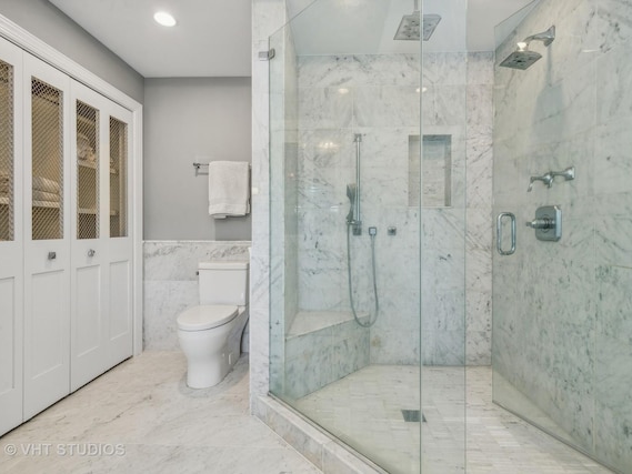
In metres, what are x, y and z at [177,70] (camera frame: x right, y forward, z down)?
(-1.13, 2.80, -1.36)

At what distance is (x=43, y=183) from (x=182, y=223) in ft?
3.45

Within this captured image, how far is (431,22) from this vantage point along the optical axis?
1281mm

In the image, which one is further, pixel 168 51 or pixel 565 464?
pixel 168 51

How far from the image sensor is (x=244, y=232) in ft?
9.54

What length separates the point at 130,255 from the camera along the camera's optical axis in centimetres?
278

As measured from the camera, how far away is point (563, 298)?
1685 mm

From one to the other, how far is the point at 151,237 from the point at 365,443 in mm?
2399

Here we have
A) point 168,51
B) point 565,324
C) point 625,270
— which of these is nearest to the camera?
point 625,270

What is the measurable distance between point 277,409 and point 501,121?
2220mm

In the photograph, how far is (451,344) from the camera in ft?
4.35

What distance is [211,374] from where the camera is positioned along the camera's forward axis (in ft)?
7.41

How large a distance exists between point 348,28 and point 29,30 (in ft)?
5.63

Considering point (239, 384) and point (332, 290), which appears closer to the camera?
point (332, 290)

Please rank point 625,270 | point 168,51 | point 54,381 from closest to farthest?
1. point 625,270
2. point 54,381
3. point 168,51

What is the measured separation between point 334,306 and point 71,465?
1346 millimetres

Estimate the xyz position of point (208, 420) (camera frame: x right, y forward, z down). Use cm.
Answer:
(-58, 185, 99)

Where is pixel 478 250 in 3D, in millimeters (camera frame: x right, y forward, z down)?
(1197, 2490, 99)

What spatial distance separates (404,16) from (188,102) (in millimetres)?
2103

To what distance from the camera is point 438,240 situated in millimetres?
1291

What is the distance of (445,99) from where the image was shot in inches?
52.1

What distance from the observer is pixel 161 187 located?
116 inches

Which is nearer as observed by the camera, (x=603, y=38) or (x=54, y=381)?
(x=603, y=38)
